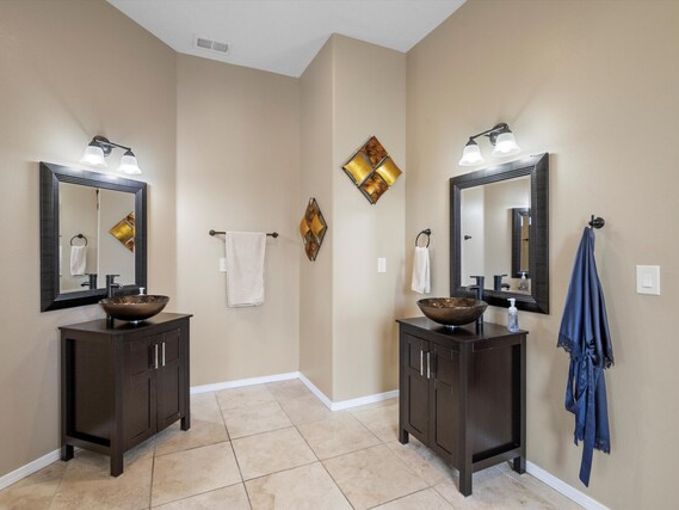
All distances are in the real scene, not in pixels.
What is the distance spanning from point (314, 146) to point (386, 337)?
73.1 inches

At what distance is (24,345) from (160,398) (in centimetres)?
85

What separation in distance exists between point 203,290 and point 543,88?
3008 mm

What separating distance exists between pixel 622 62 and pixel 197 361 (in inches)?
142

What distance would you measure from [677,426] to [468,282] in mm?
1289

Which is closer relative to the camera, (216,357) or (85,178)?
(85,178)

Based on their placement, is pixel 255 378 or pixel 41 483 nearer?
pixel 41 483

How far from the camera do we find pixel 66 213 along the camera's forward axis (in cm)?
230

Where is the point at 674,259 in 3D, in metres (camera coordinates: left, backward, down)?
(-1.42, -1.56, 0.02)

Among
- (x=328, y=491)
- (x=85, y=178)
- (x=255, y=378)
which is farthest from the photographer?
(x=255, y=378)

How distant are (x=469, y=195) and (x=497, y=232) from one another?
35 centimetres

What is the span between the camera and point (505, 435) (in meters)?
2.14

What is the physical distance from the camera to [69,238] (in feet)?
7.63

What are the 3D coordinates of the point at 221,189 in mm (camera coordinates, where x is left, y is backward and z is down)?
(1125, -3371, -623)

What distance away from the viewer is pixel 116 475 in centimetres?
204

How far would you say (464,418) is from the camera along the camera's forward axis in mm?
1947

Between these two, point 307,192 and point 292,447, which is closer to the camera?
point 292,447

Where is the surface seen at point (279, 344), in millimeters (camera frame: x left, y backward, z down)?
(612, -3636, 913)

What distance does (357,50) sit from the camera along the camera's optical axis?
3.04 meters

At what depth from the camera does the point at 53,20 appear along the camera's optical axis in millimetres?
2223

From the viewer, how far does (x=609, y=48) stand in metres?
1.78

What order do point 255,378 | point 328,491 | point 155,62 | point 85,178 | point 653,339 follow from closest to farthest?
point 653,339 → point 328,491 → point 85,178 → point 155,62 → point 255,378

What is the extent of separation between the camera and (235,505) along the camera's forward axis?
1.84 meters
